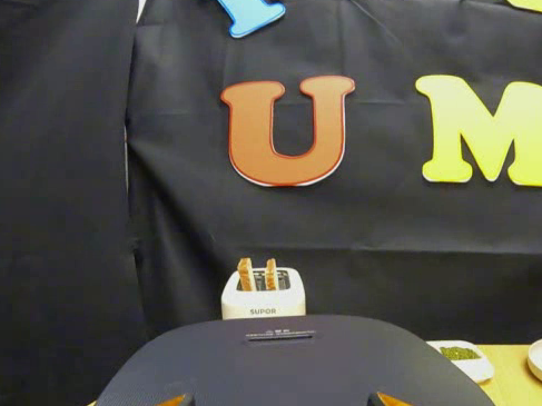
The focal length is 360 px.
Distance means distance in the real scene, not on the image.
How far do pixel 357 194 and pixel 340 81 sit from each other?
30.0 centimetres

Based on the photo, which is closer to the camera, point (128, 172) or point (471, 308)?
point (471, 308)

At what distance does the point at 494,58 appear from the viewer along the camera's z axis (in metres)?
0.66

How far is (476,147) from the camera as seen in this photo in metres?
0.67

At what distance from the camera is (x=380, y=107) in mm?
737

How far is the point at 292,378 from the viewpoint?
0.18 metres

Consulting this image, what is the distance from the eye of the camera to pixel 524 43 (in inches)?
24.60

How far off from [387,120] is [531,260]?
47.1cm

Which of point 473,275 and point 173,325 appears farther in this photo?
point 173,325

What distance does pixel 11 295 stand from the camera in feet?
1.95

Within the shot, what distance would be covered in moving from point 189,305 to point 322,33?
32.72 inches

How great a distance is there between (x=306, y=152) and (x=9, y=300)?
0.76 m

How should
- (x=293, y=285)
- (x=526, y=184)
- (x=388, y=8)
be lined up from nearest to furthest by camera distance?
(x=293, y=285), (x=526, y=184), (x=388, y=8)

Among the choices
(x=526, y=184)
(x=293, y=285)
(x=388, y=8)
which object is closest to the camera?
(x=293, y=285)

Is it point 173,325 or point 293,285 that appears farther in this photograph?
point 173,325

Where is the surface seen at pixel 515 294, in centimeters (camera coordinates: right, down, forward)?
(53.5, 20.2, 61.4)

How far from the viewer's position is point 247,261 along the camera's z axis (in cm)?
54.0

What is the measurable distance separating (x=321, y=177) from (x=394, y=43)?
42.0 centimetres

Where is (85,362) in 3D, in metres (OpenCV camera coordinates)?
(-0.470, 0.414, 0.698)

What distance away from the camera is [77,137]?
0.74 m

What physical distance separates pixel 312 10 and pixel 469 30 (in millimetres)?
390

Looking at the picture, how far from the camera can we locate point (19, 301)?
605 mm

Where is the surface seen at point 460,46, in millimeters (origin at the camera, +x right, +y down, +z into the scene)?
(431, -456, 686)
